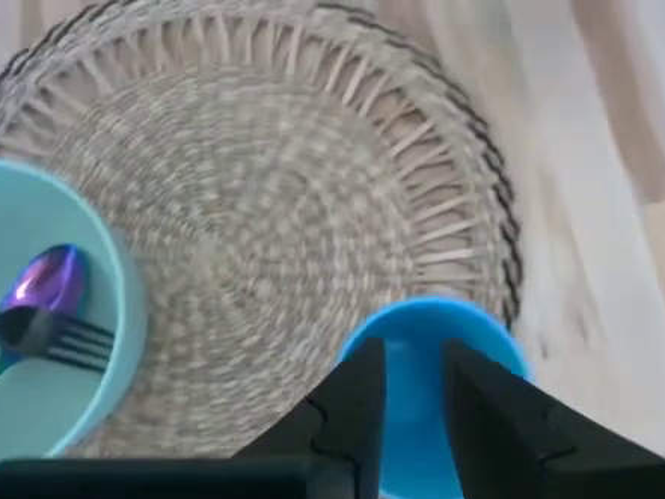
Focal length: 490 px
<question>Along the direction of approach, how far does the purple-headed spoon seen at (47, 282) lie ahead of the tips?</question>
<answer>147 millimetres</answer>
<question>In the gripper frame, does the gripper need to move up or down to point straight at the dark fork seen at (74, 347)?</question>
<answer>down</answer>
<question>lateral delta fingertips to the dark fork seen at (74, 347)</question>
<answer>172 millimetres to the left</answer>
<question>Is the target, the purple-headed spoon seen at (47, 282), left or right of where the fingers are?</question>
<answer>left</answer>
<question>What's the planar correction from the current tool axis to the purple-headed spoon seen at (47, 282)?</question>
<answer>184 millimetres to the left and 41 millimetres down</answer>
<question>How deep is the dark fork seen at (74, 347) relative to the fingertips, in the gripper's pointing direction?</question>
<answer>140 millimetres</answer>
